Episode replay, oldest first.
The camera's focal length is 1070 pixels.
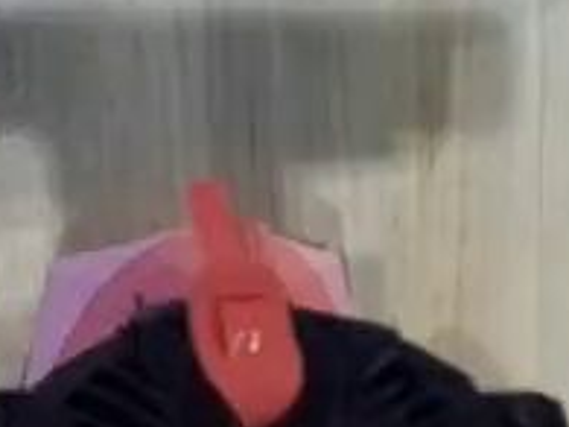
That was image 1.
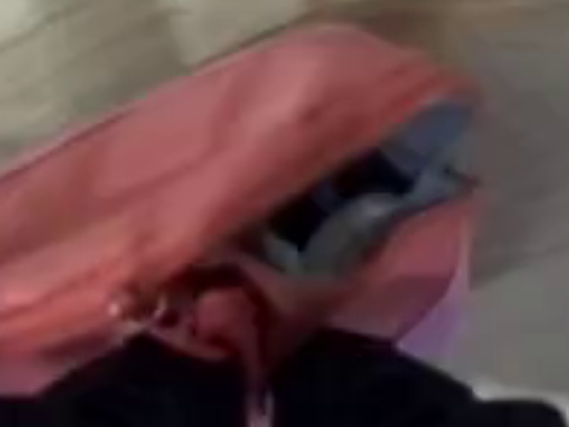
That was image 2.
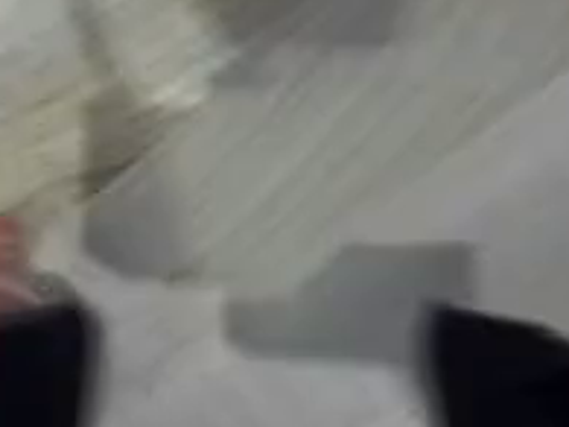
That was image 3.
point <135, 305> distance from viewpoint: 27.2 centimetres
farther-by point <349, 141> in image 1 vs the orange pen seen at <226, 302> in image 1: 10.2 centimetres
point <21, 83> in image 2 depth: 28.6 centimetres
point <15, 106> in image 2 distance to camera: 28.8 centimetres
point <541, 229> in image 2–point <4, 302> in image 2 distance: 12.4 centimetres
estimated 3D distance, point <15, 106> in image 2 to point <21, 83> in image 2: 0.7 centimetres
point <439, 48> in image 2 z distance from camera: 24.8 centimetres
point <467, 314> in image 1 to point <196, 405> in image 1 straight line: 14.5 centimetres
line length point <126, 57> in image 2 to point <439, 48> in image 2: 8.0 centimetres
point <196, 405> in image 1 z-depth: 17.3 centimetres
